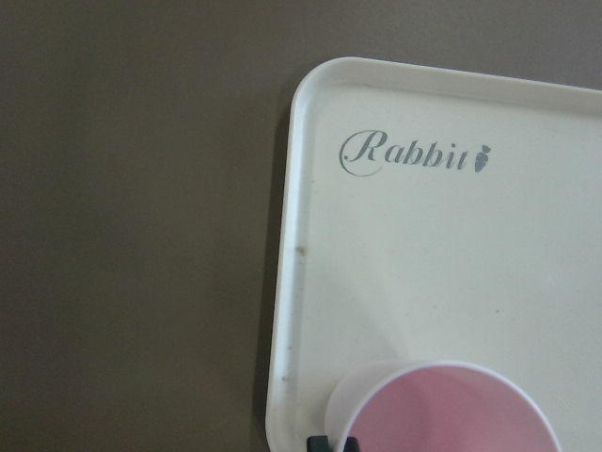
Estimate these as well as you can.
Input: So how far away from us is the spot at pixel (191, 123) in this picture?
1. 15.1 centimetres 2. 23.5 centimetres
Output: 2. 23.5 centimetres
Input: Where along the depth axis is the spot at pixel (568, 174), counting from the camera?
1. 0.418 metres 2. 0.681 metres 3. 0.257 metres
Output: 3. 0.257 metres
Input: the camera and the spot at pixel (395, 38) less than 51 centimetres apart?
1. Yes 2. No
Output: 1. Yes
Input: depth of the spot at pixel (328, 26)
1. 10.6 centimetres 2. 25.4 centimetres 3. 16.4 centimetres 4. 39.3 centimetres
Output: 2. 25.4 centimetres
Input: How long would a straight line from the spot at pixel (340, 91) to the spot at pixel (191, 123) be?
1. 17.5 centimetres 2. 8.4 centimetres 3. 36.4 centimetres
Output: 2. 8.4 centimetres
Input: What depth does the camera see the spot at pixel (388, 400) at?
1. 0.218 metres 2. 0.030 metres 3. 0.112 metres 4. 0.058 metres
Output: 1. 0.218 metres
